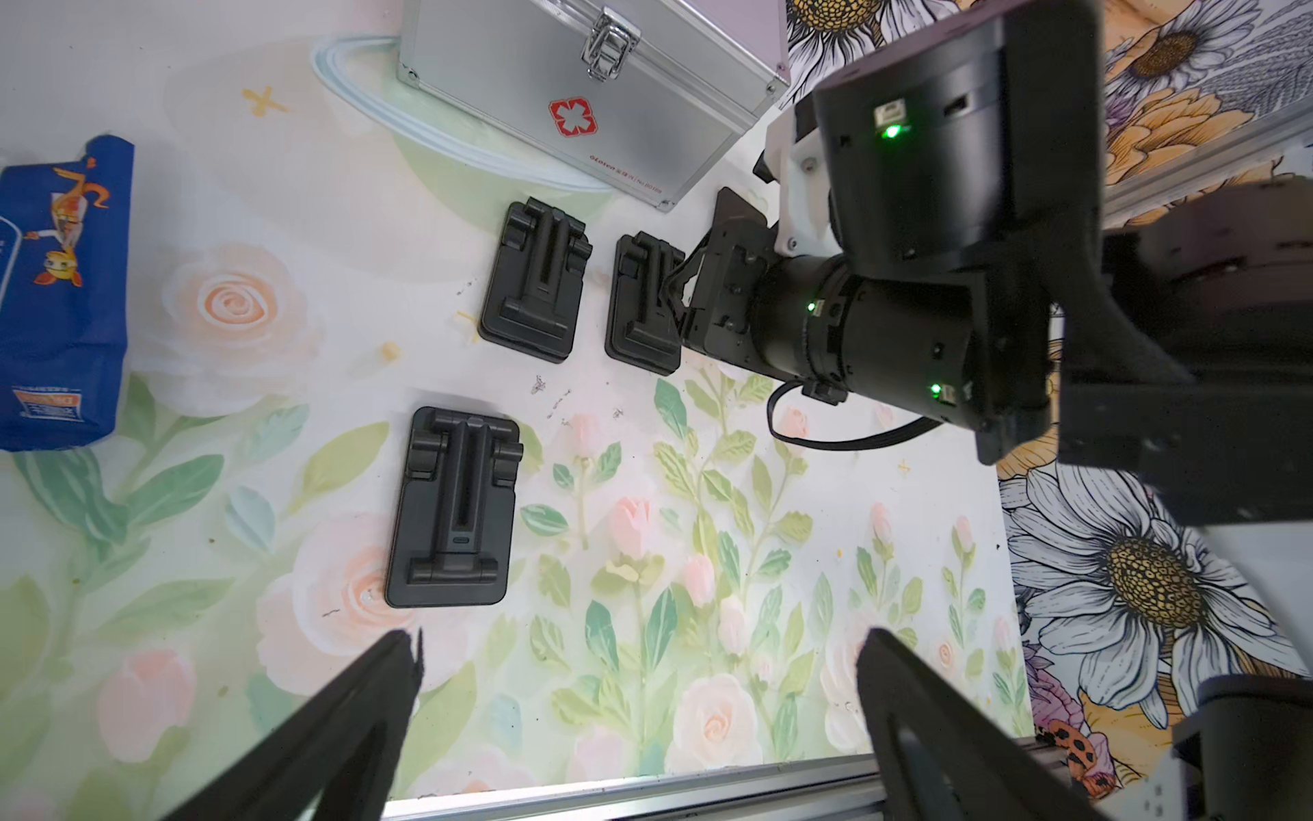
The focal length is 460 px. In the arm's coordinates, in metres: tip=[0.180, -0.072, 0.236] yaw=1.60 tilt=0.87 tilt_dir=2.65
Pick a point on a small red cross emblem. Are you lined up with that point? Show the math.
Small red cross emblem: at (572, 112)
Spot straight below the gripper: (462, 574)
Offset right in the picture ≈ 0.053 m
Offset up in the picture ≈ 0.325 m
Picture right, in the arm's axes = (cos(yaw), sin(yaw)) = (cos(1.60), sin(1.60)) = (-0.029, 1.000)
Picture up, in the arm's axes = (-sin(yaw), cos(yaw)) = (-1.000, -0.029)
Move = offset right · picture right + offset up · picture up = 0.053 · (-0.029, 1.000) + 0.325 · (-1.000, -0.029) = (-0.327, 0.044) m
Goal = tip + move = (0.180, -0.072) + (-0.327, 0.044) = (-0.147, -0.028) m
Distance to move = √((-0.327)² + 0.044²) = 0.330 m
Lined up (within 0.02 m)? 0.330 ≥ 0.02, so no
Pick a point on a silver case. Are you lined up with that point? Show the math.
Silver case: at (494, 55)
Spot straight below the gripper: (462, 574)
Offset right in the picture ≈ -0.011 m (measured parallel to the ground, though from here the point appears right of the landing spot)
Offset up in the picture ≈ 0.327 m
Picture right, in the arm's axes = (cos(yaw), sin(yaw)) = (cos(1.60), sin(1.60)) = (-0.029, 1.000)
Picture up, in the arm's axes = (-sin(yaw), cos(yaw)) = (-1.000, -0.029)
Move = offset right · picture right + offset up · picture up = -0.011 · (-0.029, 1.000) + 0.327 · (-1.000, -0.029) = (-0.327, -0.020) m
Goal = tip + move = (0.180, -0.072) + (-0.327, -0.020) = (-0.147, -0.092) m
Distance to move = √((-0.327)² + (-0.020)²) = 0.328 m
Lined up (within 0.02 m)? 0.328 ≥ 0.02, so no
